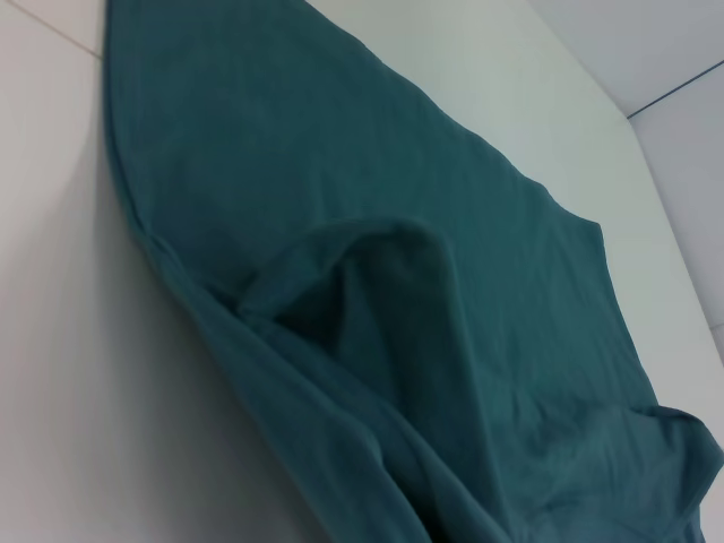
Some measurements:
1. Work out how far the spot at pixel 639,479 is from the spot at pixel 709,313. [centimeters]
52.3 centimetres
2. How far is it from the spot at pixel 677,333 over to the spot at pixel 621,487? [centimeters]
37.3 centimetres
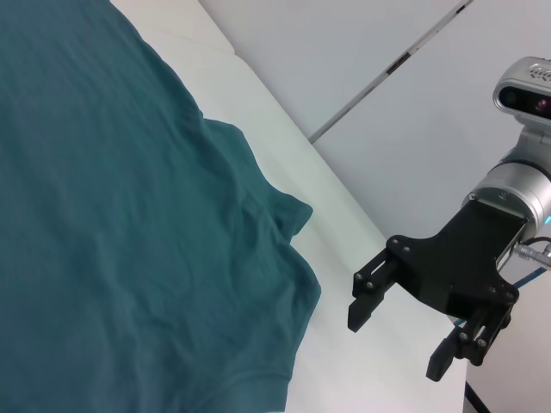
3. Work out how far the shirt near 113,216 is from the spot at pixel 446,127. [centimeters]
56.3 centimetres
4. How far is it from the spot at pixel 454,25 over to the spot at pixel 493,77? [centimeters]
9.3 centimetres
